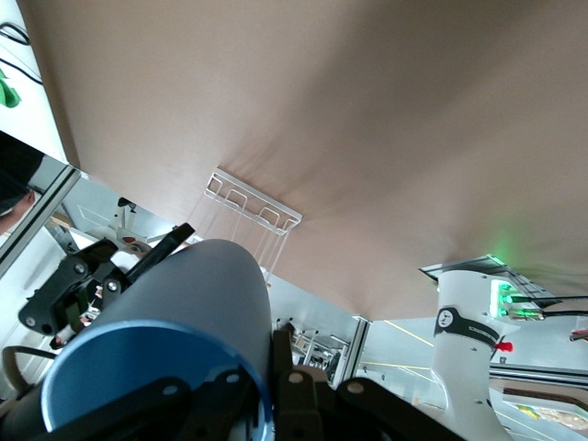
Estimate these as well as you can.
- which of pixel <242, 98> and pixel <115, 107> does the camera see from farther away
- Pixel <115, 107>.
